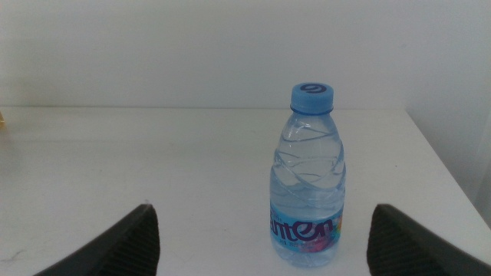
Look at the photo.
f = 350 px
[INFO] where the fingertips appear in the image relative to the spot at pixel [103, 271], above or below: above
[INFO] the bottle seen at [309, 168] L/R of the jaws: right
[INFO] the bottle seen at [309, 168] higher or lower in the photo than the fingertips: higher
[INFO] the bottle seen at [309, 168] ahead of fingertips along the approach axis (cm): 13.7
